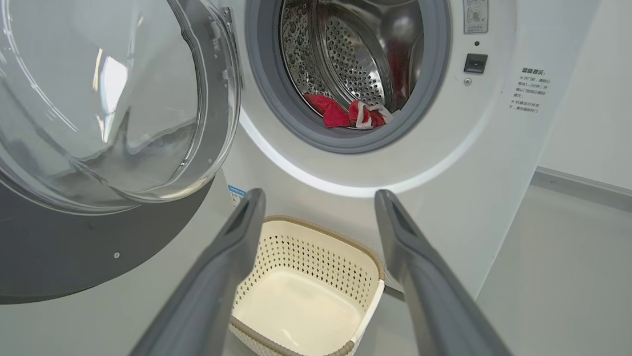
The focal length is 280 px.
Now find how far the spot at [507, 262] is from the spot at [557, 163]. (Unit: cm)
37.8 centimeters
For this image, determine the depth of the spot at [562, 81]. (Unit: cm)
27.2 centimeters
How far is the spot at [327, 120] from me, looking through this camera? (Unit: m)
0.528 meters
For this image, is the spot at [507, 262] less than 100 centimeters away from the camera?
yes
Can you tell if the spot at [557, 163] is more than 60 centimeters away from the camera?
yes
